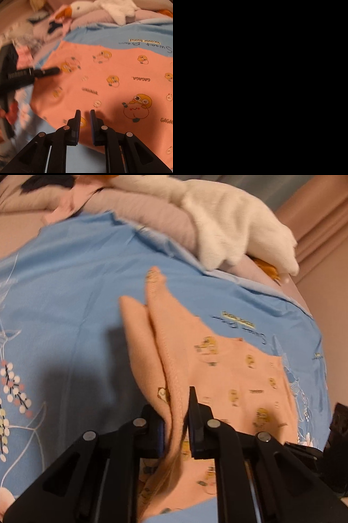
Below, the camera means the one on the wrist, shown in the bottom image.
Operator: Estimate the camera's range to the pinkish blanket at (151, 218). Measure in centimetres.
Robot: 27.0 centimetres
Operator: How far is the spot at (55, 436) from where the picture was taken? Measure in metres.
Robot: 0.102 metres
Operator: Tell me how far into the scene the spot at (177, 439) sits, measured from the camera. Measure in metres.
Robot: 0.080 metres
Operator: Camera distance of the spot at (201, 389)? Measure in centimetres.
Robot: 18.2 centimetres
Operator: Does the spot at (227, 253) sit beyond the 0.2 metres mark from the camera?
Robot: yes
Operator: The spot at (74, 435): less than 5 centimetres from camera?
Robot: no
